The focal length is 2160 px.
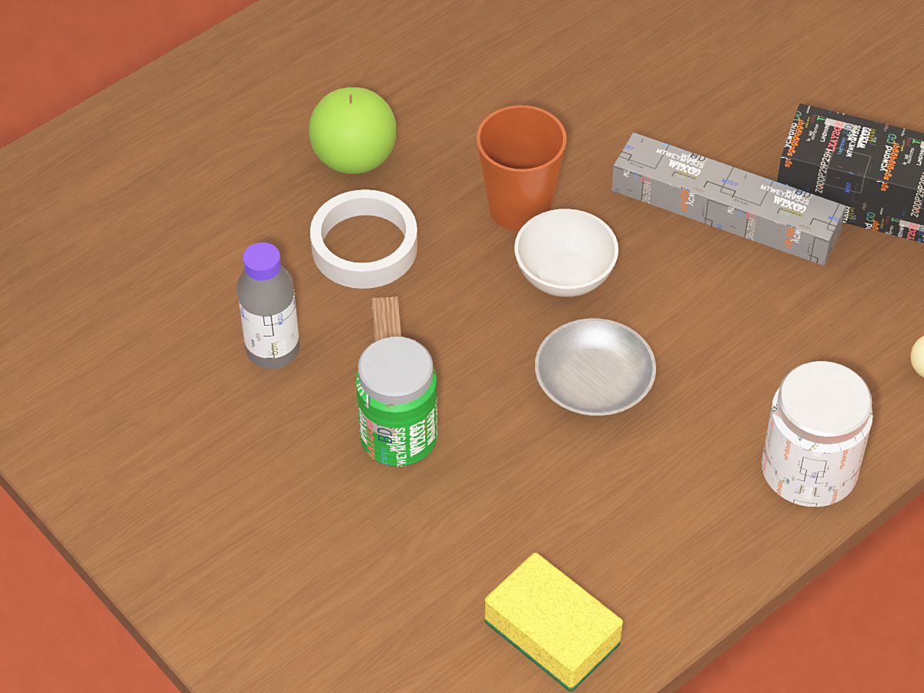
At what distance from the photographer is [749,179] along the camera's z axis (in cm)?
194.1

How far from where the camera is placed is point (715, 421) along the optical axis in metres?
1.82

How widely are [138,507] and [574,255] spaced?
45.1 cm

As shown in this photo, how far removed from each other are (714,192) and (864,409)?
30.8 cm

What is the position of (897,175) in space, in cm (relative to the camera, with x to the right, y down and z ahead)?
(38.3, -15.0, 190.2)

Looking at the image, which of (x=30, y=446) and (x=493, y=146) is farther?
(x=493, y=146)

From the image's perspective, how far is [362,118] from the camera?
194.2cm

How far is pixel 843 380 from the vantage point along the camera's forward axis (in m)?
1.72

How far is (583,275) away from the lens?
75.46 inches

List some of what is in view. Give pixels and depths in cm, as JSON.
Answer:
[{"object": "jar", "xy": [817, 433], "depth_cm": 169.2}, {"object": "bowl", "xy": [566, 252], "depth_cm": 193.3}]

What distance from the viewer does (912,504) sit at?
287.5 centimetres

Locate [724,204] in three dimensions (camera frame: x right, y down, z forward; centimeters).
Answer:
(23.4, -12.6, 192.5)

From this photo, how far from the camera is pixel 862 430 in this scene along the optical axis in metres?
1.71

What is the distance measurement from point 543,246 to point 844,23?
41.8 cm

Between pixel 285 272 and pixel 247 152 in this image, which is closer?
pixel 285 272

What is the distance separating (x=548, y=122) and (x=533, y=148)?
0.04 metres

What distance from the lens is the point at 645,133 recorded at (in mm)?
2025

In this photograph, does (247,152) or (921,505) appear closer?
(247,152)
